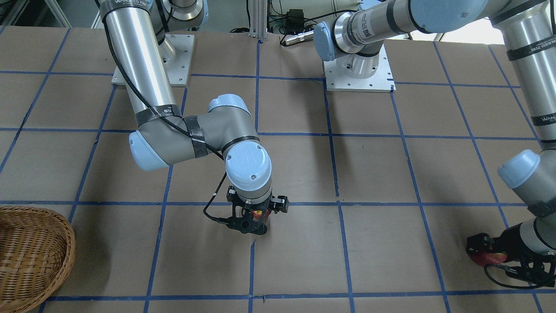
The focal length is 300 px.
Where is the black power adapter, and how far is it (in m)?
(294, 19), 2.227 m
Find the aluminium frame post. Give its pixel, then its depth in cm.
(258, 10), 109.4 cm
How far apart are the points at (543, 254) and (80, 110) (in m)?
1.287
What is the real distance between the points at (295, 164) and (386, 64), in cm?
56.5
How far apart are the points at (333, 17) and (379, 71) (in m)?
0.325
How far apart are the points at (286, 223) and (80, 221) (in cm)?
54.8
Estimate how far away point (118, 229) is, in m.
0.799
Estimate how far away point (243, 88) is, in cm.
105.4
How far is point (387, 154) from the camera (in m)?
0.954
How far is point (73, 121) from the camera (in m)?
0.955
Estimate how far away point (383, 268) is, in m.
0.781
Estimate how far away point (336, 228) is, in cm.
82.8
